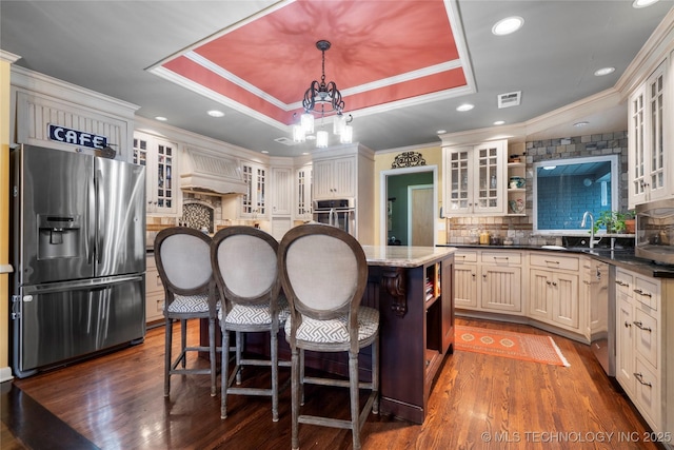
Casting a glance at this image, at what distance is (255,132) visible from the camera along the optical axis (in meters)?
4.20

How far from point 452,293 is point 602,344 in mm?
1149

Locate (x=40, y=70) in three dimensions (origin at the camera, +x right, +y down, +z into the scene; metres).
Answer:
(-2.52, -1.32, 2.64)

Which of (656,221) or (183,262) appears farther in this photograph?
(656,221)

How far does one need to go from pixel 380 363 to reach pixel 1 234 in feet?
9.91

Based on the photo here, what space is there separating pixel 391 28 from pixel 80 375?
366 cm

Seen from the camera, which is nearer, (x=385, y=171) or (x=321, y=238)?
(x=321, y=238)

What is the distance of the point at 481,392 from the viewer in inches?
85.3

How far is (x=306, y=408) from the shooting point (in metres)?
1.96

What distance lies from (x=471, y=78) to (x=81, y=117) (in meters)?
3.69

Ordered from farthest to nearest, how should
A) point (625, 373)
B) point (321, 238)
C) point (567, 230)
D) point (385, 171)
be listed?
point (385, 171) > point (567, 230) > point (625, 373) > point (321, 238)

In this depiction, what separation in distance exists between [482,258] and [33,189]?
15.0ft

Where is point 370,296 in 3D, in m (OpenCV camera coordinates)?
(0.23, 0.49, 2.12)

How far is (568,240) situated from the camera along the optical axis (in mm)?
3914

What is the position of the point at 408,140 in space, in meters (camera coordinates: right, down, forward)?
(1.07, -1.27, 4.67)

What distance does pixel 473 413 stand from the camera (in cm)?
192

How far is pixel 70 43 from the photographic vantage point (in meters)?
2.27

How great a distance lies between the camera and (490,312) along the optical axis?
392 centimetres

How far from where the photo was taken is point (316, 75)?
318 centimetres

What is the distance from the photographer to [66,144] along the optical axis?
9.58 feet

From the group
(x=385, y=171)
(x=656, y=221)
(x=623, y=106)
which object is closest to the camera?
(x=656, y=221)

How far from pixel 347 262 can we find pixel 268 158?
4567 mm

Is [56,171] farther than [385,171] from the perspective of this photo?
No
